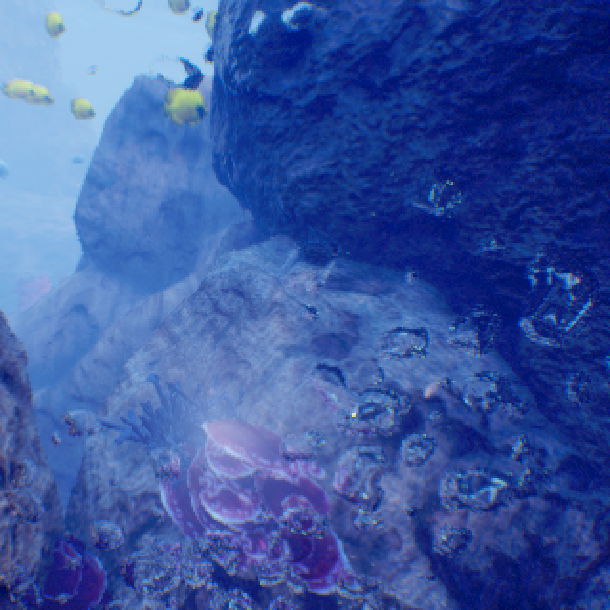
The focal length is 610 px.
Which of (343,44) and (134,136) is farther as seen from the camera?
(134,136)

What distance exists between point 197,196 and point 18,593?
8024 millimetres

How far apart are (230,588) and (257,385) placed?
171 centimetres

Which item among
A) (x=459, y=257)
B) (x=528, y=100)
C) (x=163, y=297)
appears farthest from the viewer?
(x=163, y=297)

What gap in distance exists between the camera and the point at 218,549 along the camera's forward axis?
396 centimetres

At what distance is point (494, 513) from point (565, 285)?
1.77 meters

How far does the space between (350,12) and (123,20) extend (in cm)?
6315

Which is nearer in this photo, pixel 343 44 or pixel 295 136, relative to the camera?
pixel 343 44

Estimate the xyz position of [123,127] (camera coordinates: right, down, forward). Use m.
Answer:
(-3.38, -3.27, 10.84)

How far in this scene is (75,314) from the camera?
10.3 metres

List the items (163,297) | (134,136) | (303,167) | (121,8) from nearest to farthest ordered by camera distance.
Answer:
(303,167) → (163,297) → (134,136) → (121,8)

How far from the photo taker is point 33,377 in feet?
32.4

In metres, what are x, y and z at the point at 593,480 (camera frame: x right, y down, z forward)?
(1.97, 1.25, 4.80)

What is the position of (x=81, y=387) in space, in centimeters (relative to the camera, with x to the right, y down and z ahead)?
(-312, 114, 803)

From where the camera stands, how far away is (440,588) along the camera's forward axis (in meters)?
4.36

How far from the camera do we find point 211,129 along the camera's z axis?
824 cm

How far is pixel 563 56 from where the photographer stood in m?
4.60

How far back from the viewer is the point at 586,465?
4896 millimetres

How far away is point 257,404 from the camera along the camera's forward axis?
5252mm

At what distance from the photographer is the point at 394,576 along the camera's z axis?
4.29 metres

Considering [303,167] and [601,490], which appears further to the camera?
[303,167]

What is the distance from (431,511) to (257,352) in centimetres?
196

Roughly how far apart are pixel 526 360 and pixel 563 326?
436mm
